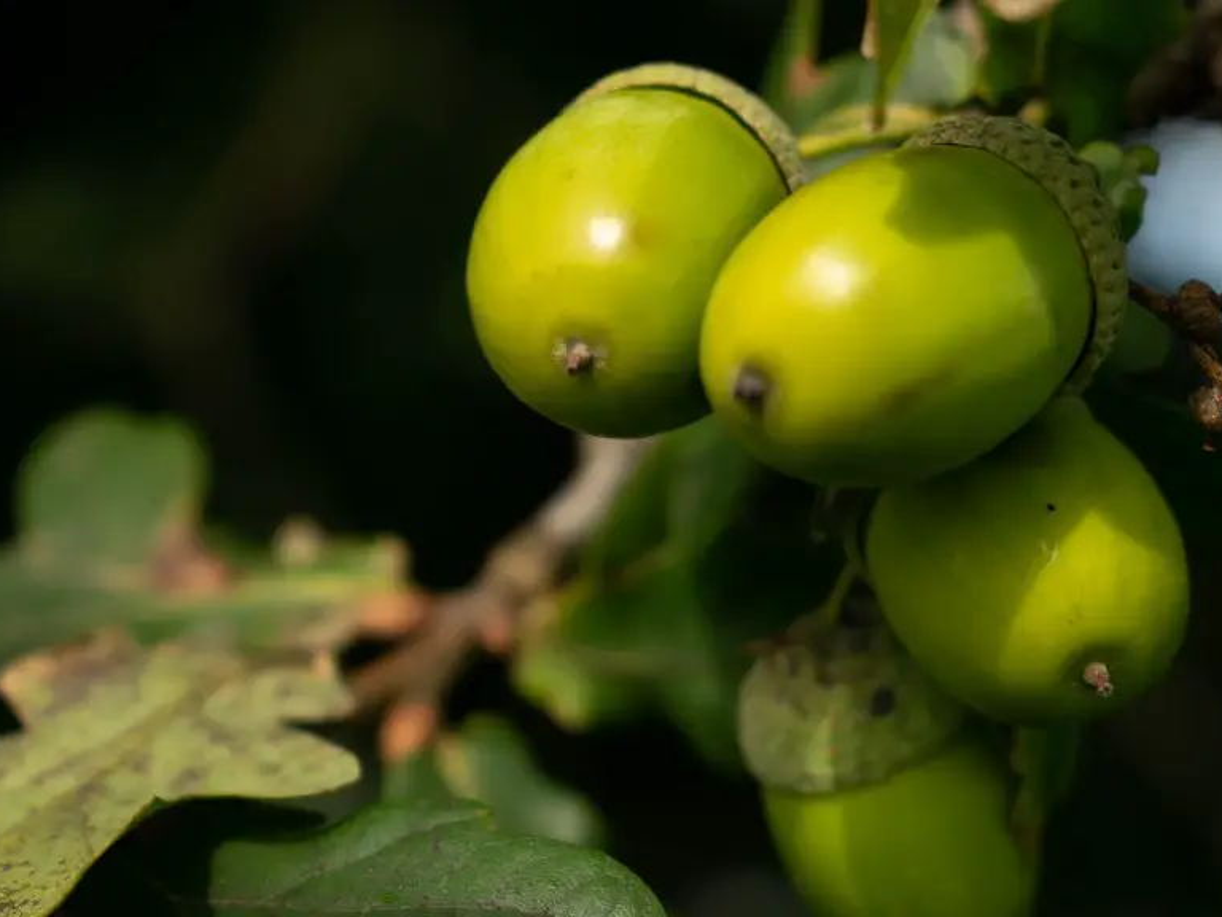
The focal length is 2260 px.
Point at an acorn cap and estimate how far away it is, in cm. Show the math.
Pixel: (1074, 206)
Edges: (1000, 118), (1117, 336)
Span in the image = √((1117 - 1000)² + (336 - 118)²) = 247 px
Real span ≈ 1.2 cm
Depth = focal length · real span / span in the image = 2260 · 1.2 / 247 = 11.0 cm
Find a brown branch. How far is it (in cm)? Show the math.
Pixel: (492, 597)
Edges: (381, 741), (635, 441)
Span in the image = √((635 - 381)² + (741 - 441)²) = 393 px
Real span ≈ 2.8 cm
Depth = focal length · real span / span in the image = 2260 · 2.8 / 393 = 16.1 cm
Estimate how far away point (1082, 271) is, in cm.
11.1
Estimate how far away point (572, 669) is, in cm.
16.0
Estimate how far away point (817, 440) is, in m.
0.106
